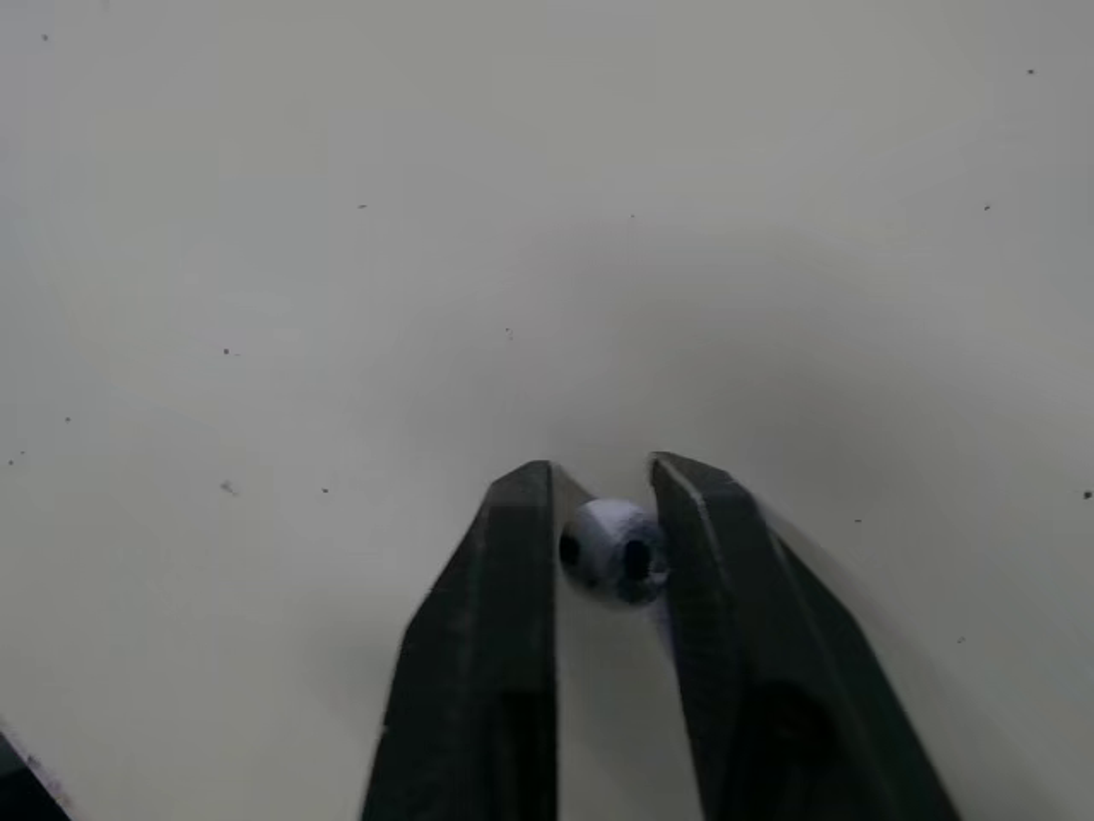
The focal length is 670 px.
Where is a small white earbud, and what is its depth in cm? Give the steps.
Position in the image: (614, 551)
Edges: (606, 600), (623, 499)
Size in the image = √((623 - 606)² + (600 - 499)²) = 102 px
Physical size ≈ 1.4 cm
Depth = focal length · physical size / size in the image = 670 · 1.4 / 102 = 9.2 cm
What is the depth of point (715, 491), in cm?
8.2
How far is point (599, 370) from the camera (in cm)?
10.9
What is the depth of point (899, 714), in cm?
6.3
